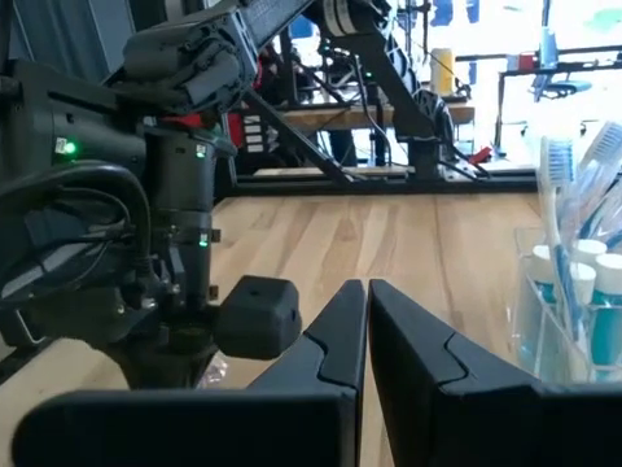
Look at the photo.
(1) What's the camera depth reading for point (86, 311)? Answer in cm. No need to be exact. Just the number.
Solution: 23
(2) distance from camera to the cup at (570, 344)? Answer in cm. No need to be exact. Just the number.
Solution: 24
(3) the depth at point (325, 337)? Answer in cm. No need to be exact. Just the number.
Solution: 7
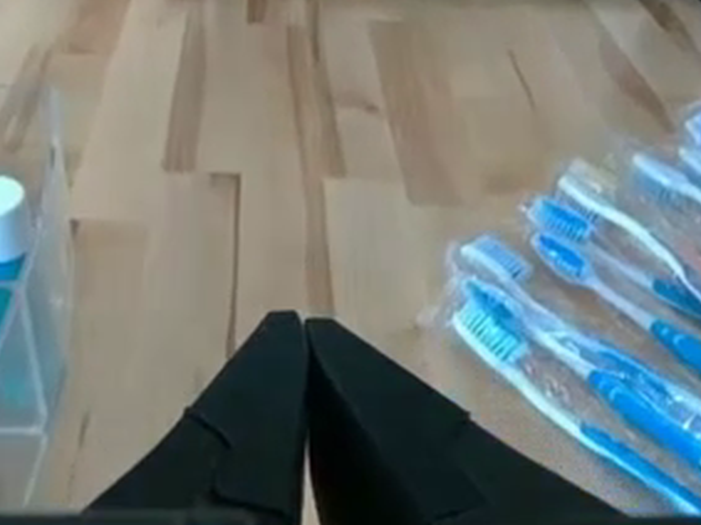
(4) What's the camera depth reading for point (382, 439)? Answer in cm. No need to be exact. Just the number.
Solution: 7
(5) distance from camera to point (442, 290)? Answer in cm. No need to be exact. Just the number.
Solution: 38
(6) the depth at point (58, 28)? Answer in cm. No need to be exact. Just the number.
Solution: 53
